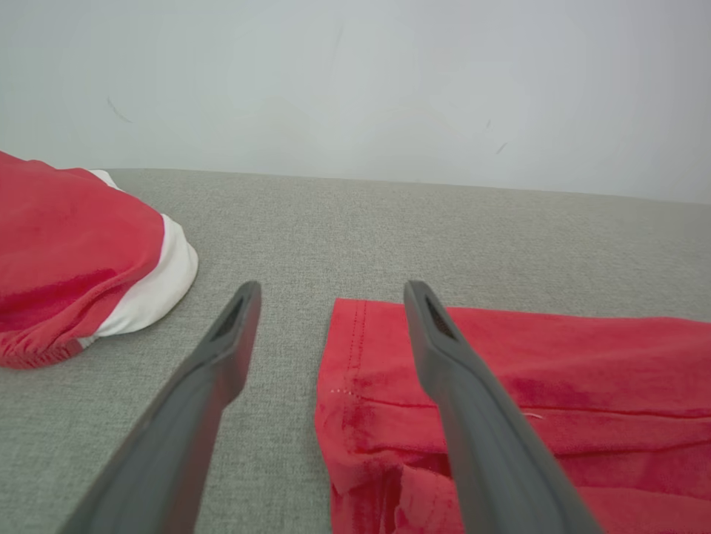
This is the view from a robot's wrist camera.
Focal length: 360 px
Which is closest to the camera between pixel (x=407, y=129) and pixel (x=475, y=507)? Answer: pixel (x=475, y=507)
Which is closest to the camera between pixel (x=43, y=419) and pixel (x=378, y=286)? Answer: pixel (x=43, y=419)
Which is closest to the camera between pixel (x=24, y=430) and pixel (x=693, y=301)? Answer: pixel (x=24, y=430)
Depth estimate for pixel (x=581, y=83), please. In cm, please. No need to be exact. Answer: 50
